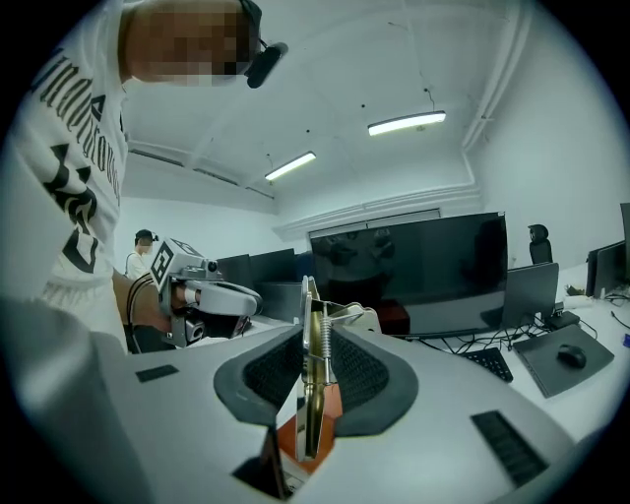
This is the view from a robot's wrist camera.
Q1. Less than 5 meters from the camera: is that where the spot at (200, 176) is?
A1. yes

Q2. Of the spot at (291, 133) and the spot at (323, 216), is the latter farther from the camera?
A2. yes

Q3. Nearer to camera: the spot at (362, 143), or the spot at (350, 274)?
A3. The spot at (350, 274) is closer.

